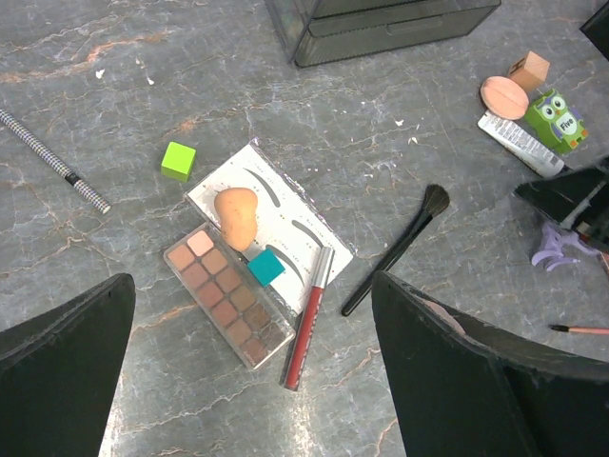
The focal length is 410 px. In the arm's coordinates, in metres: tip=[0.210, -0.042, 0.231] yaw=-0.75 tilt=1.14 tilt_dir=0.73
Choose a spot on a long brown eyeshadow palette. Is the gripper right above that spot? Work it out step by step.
Long brown eyeshadow palette: at (231, 297)
Where the gripper would land: (204, 313)
Offset right in the image ≈ 0.024 m
Offset up in the image ≈ 0.014 m
Image right, in the arm's axes = (cos(yaw), sin(yaw)) = (cos(-0.75), sin(-0.75)) = (0.732, -0.682)
Image up, in the arm's axes = (-sin(yaw), cos(yaw)) = (0.682, 0.732)
Move = offset right * image right + offset up * image up = 0.024 * (0.732, -0.682) + 0.014 * (0.682, 0.732) = (0.027, -0.006) m
New position = tip + move = (0.210, -0.042) + (0.027, -0.006) = (0.237, -0.048) m
Length of the move = sqrt(0.027^2 + (-0.006)^2) = 0.028 m
Lined up (within 0.02 m)? 0.028 >= 0.02, so no
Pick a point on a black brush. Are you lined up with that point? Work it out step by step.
Black brush: at (436, 197)
Where the gripper would land: (204, 313)
Offset right in the image ≈ 0.238 m
Offset up in the image ≈ 0.119 m
Image right, in the arm's axes = (cos(yaw), sin(yaw)) = (cos(-0.75), sin(-0.75)) = (0.732, -0.682)
Image up, in the arm's axes = (-sin(yaw), cos(yaw)) = (0.682, 0.732)
Move = offset right * image right + offset up * image up = 0.238 * (0.732, -0.682) + 0.119 * (0.682, 0.732) = (0.255, -0.075) m
New position = tip + move = (0.210, -0.042) + (0.255, -0.075) = (0.465, -0.117) m
Length of the move = sqrt(0.255^2 + (-0.075)^2) = 0.266 m
Lined up (within 0.02 m)? 0.266 >= 0.02, so no
